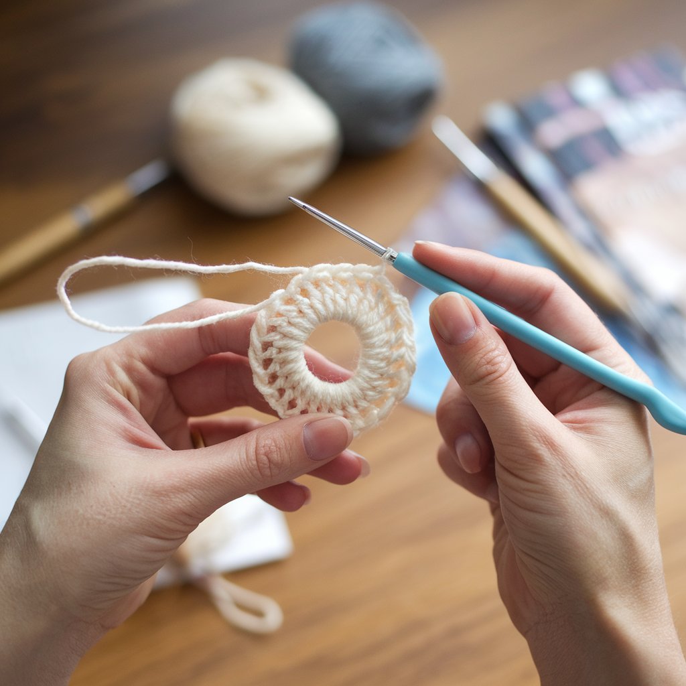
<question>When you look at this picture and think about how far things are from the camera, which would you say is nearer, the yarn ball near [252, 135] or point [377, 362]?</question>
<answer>point [377, 362]</answer>
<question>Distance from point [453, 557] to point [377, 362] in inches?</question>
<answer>roughly 4.8 in</answer>
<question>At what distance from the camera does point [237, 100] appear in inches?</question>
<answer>roughly 20.7 in</answer>
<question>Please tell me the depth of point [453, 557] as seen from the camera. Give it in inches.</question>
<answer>roughly 17.8 in</answer>
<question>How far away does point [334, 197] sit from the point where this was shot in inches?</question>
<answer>roughly 21.6 in</answer>
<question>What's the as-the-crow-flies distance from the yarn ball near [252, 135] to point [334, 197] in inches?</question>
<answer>roughly 2.4 in</answer>
